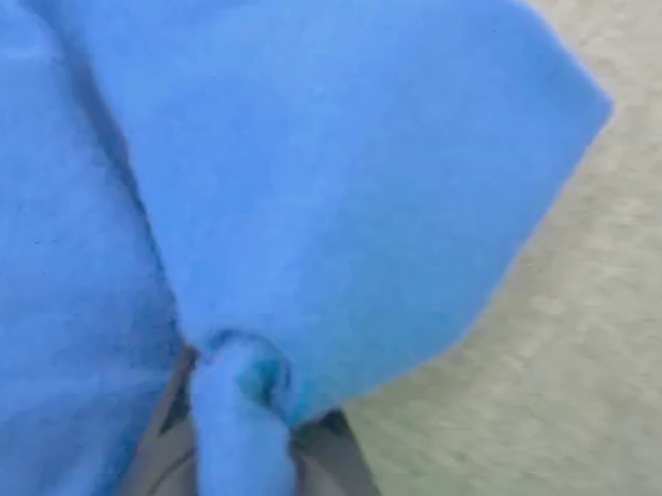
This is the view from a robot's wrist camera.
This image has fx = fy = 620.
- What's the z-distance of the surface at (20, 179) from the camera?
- About 3.8in.
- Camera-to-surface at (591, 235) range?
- About 5.1in.
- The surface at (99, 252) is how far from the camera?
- About 3.8in.
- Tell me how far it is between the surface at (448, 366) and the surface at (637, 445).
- About 1.5in.
